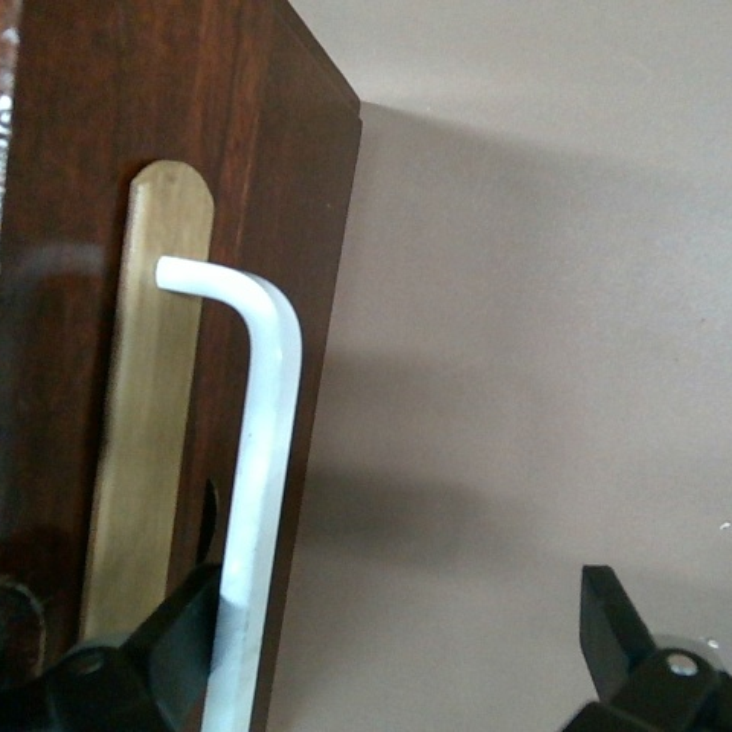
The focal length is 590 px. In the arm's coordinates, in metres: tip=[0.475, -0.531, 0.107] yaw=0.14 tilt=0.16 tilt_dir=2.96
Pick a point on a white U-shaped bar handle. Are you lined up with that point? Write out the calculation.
White U-shaped bar handle: pixel (267, 313)
Where the gripper would land: (459, 494)
Error right in the picture ≈ -0.021 m
Error up in the picture ≈ 0.078 m
Picture right, in the arm's axes = (cos(yaw), sin(yaw)) = (cos(0.14), sin(0.14)) = (0.990, 0.140)
Picture up, in the arm's axes = (-sin(yaw), cos(yaw)) = (-0.140, 0.990)
Move = error right * picture right + error up * picture up = -0.021 * (0.990, 0.140) + 0.078 * (-0.140, 0.990) = (-0.032, 0.074) m
Goal = tip + move = (0.475, -0.531) + (-0.032, 0.074) = (0.443, -0.457) m
Length of the move = sqrt((-0.032)^2 + 0.074^2) = 0.081 m
Lined up (within 0.02 m)? 0.081 >= 0.02, so no
